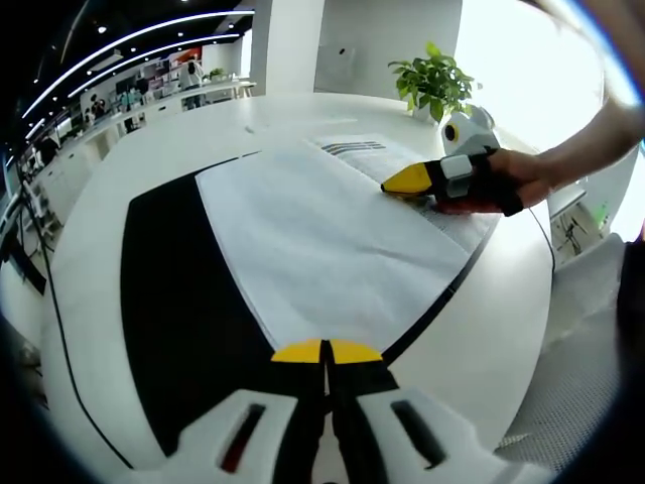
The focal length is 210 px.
If I'm looking through this camera, how far away is the potted plant at (433,77)?
A. 181.1 centimeters
B. 121.4 centimeters
C. 54.5 centimeters
D. 81.3 centimeters
C
At what distance from the camera does the blank page at (323,232) appear?
A. 3.6 centimeters
B. 10.6 centimeters
C. 6.1 centimeters
D. 18.3 centimeters
D
Work out how far point (295,168) is from the camera's viewpoint.
A. 25.7 centimeters
B. 104.4 centimeters
C. 51.8 centimeters
A
Find the depth of the black cover at (170,272).
A. 27.7 centimeters
B. 14.0 centimeters
C. 3.6 centimeters
D. 7.1 centimeters
B
